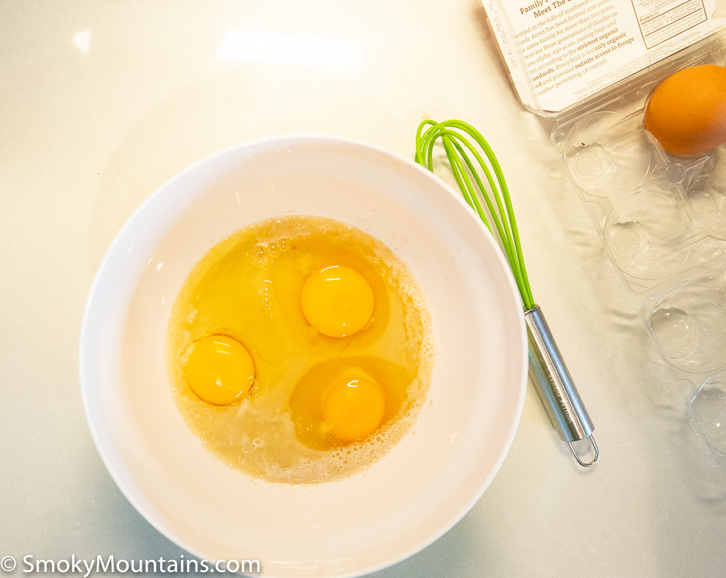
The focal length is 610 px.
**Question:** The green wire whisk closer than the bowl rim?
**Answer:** no

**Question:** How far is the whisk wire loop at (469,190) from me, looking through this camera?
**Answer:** 0.340 m

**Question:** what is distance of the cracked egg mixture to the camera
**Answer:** 0.354 m

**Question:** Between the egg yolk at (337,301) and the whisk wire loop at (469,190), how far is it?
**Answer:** 0.096 m

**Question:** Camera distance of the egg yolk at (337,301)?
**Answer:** 0.344 m

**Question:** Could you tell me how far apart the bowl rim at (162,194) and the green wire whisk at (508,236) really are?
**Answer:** 0.184 m

